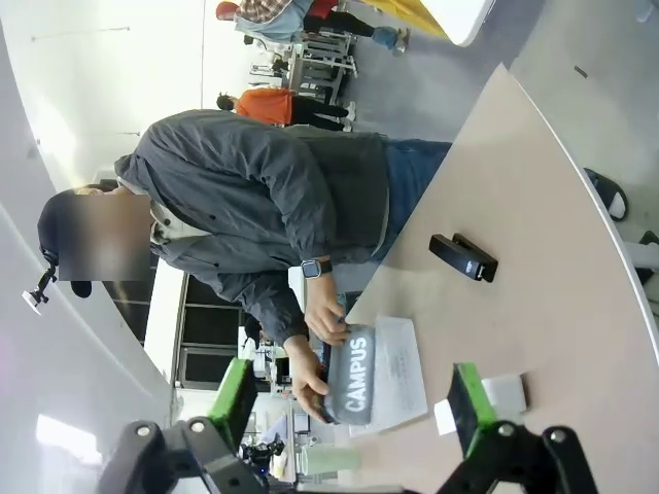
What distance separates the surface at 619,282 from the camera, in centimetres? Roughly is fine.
27
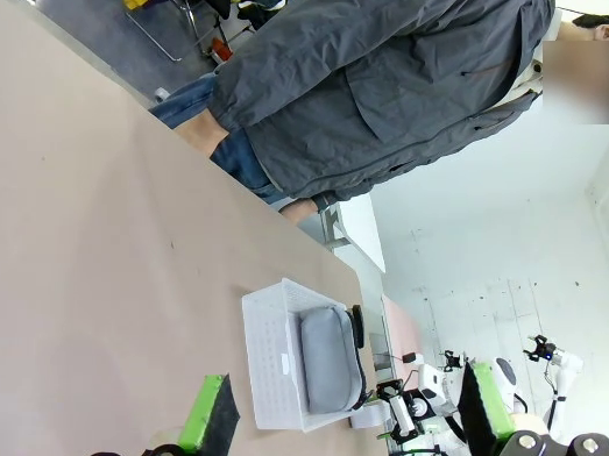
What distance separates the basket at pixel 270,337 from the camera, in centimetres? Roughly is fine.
56
